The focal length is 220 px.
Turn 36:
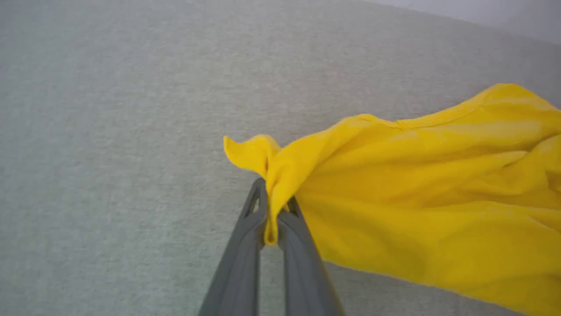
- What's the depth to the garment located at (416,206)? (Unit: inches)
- Approximately 6.2 inches.
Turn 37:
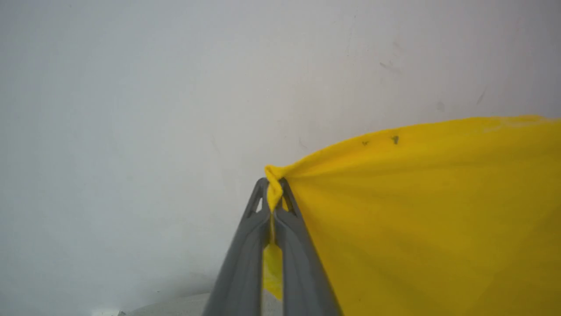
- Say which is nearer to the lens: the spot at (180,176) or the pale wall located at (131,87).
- The pale wall located at (131,87).
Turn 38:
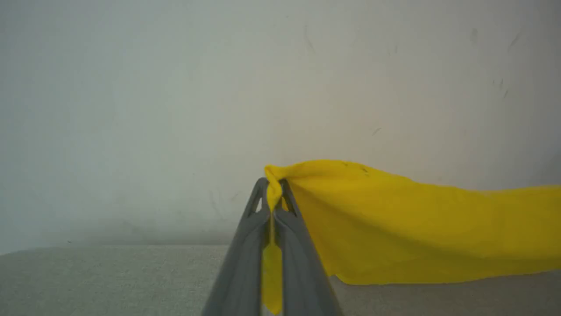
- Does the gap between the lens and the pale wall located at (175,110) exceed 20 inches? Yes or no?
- No.
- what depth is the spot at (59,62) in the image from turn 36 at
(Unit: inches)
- Approximately 7.3 inches.
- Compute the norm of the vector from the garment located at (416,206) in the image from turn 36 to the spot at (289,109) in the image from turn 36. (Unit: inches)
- Approximately 4.8 inches.
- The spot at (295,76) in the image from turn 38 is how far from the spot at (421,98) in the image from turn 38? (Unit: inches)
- Approximately 6.7 inches.
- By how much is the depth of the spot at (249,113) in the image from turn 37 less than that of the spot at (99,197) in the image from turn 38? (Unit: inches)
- 2.3 inches.
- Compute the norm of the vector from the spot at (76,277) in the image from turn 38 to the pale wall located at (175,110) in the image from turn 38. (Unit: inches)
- Approximately 8.5 inches.
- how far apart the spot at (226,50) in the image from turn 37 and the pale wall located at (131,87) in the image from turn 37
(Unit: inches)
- Approximately 5.2 inches.
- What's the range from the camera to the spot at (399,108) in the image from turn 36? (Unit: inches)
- Approximately 7.9 inches.
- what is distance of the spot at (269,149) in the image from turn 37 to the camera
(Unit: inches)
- Approximately 12.9 inches.
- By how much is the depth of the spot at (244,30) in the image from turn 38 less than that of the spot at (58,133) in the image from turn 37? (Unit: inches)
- 2.9 inches.
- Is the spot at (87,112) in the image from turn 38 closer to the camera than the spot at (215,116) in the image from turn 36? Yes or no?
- No.
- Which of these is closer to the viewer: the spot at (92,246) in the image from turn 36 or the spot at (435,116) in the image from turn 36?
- The spot at (92,246) in the image from turn 36.
